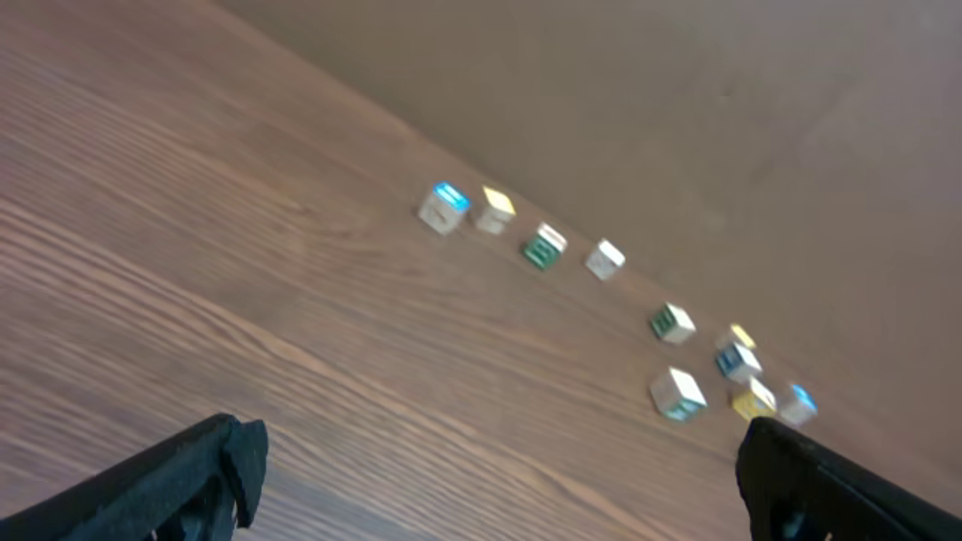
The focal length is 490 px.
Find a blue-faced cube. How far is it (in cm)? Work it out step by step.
Pixel: (445, 205)
Edges: (432, 226), (456, 190)
Size in pixels = √((456 − 432)² + (226 − 190)²) = 43 px
Real size ≈ 4.0 cm
Distance = focal length × real size ÷ size in pixels = 490 × 4.0 ÷ 43 = 45.6 cm
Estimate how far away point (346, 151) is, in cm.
45.8
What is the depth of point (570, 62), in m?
0.537
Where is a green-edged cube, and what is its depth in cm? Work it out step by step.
Pixel: (546, 247)
Edges: (532, 263), (556, 232)
Size in pixels = √((556 − 532)² + (263 − 232)²) = 39 px
Real size ≈ 3.9 cm
Distance = focal length × real size ÷ size in pixels = 490 × 3.9 ÷ 39 = 49.0 cm
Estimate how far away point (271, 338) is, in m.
0.268
